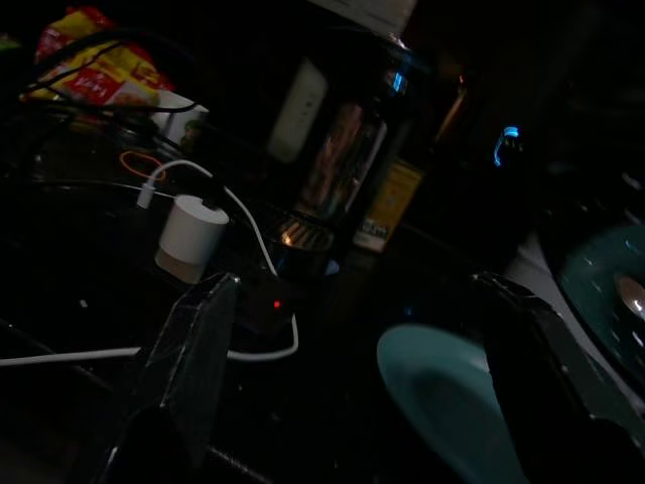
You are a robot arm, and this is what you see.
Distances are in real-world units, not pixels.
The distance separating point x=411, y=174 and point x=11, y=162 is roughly 48.2 cm.
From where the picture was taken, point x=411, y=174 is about 61.8 cm away.
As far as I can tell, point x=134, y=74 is 58.9 cm from the camera.
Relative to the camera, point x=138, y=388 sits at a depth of 6.8 cm.
